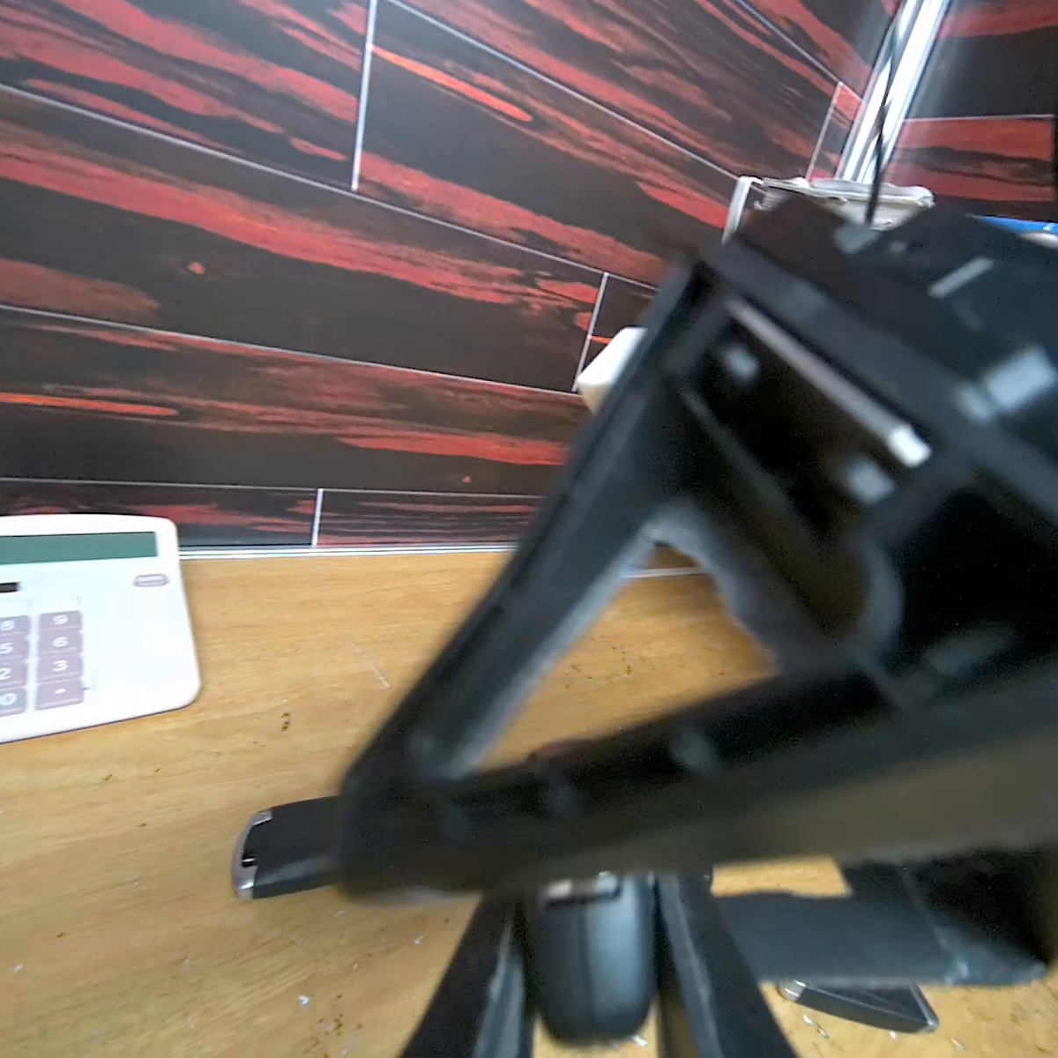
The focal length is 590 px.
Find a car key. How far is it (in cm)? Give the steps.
Pixel: (592, 986)
Edge pixels: (534, 962), (654, 958)
Size in pixels = sqrt((654 - 534)**2 + (962 - 958)**2) = 120 px
Physical size ~ 1.4 cm
Distance from the camera = focal length * physical size / size in pixels = 590 * 1.4 / 120 = 6.9 cm
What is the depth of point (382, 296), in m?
0.474
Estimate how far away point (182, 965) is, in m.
0.229
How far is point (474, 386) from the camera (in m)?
0.553
